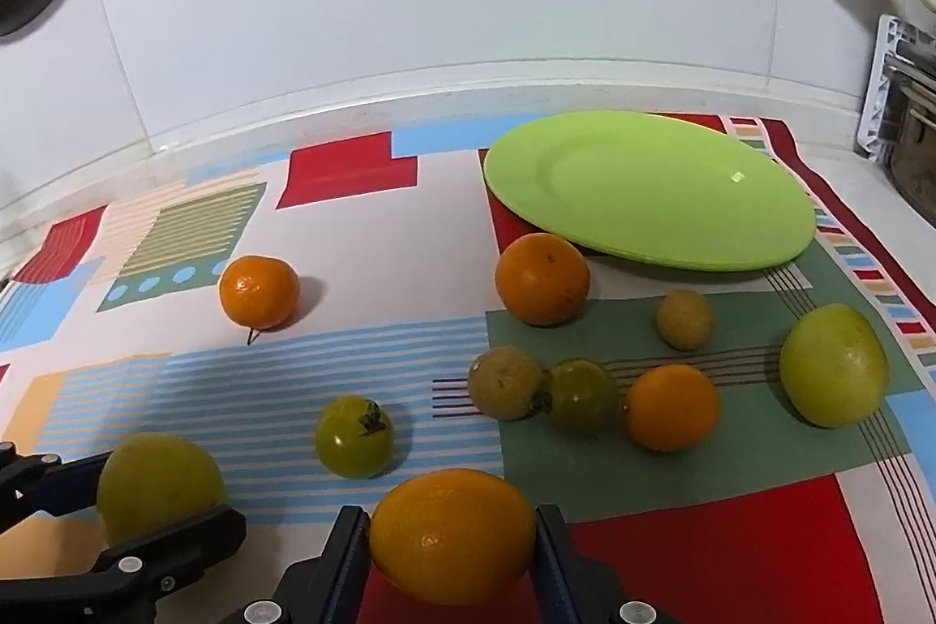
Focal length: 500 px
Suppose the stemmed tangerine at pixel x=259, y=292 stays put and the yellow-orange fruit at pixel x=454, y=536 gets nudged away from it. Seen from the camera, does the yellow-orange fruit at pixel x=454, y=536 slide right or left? right
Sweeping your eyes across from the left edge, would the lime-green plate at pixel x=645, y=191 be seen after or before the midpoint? after
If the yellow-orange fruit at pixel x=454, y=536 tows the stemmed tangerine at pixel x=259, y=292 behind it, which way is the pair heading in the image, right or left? right
